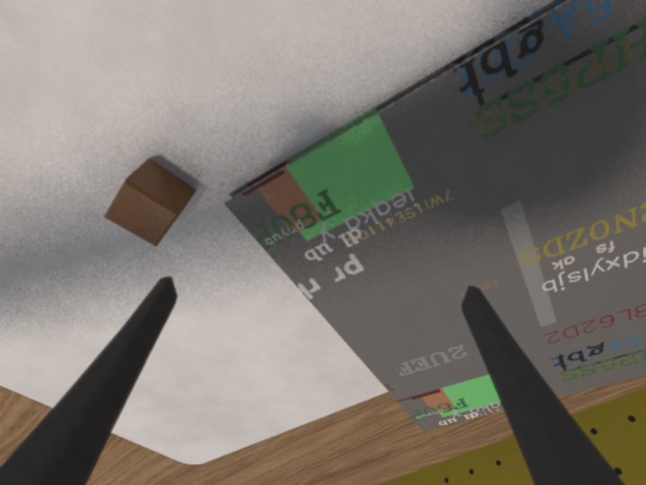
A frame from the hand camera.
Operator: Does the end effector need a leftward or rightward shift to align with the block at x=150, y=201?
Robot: Left
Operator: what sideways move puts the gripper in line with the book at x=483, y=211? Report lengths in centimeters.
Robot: Right 7.3 cm
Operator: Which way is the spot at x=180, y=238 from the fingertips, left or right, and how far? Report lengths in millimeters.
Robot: Left 75 mm
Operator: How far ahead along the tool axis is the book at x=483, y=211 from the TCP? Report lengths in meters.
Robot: 0.064 m
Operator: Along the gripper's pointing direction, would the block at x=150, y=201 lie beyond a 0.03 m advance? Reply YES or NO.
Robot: YES
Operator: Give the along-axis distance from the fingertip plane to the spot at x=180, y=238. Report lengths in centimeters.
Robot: 7.4 cm
